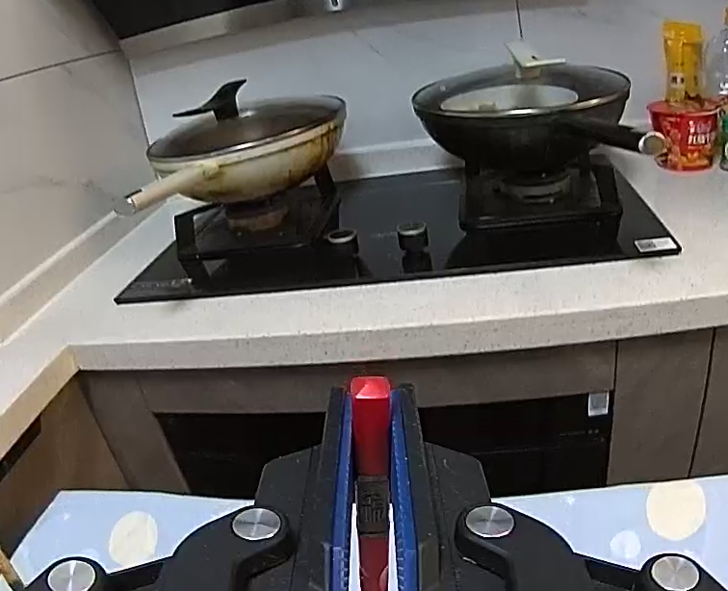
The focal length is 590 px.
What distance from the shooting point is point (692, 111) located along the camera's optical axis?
0.849 metres

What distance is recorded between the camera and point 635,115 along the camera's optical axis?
1.027 metres

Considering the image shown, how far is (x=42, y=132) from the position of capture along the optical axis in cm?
86.1

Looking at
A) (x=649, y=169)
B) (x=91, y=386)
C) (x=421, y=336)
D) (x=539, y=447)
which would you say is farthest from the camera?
(x=649, y=169)

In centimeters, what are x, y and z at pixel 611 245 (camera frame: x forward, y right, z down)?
(68.7, 30.2, -5.8)

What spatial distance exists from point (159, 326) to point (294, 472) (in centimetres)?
67.1

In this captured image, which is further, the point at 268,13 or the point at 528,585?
the point at 268,13

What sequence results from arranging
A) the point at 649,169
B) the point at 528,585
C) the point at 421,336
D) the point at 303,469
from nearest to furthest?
the point at 528,585, the point at 303,469, the point at 421,336, the point at 649,169

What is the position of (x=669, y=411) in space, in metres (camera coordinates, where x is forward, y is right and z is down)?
(0.648, 0.368, 0.145)

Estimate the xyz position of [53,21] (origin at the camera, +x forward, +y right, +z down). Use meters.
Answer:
(0.868, -0.551, -0.473)

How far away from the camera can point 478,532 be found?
0.250 ft

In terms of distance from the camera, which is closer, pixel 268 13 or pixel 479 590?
pixel 479 590

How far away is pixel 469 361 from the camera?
0.646 metres

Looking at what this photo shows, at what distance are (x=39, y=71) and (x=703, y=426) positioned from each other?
44.26 inches

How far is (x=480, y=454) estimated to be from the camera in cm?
71.7

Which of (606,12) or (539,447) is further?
(606,12)

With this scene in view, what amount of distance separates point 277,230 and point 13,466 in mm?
513

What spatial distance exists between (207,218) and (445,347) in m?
0.519

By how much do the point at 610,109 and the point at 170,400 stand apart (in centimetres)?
68.5

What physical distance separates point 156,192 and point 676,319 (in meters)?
0.591

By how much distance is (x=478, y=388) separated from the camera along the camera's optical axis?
2.172ft

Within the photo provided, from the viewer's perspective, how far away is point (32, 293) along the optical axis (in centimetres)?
81.7

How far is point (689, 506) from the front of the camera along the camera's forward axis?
39.7 centimetres
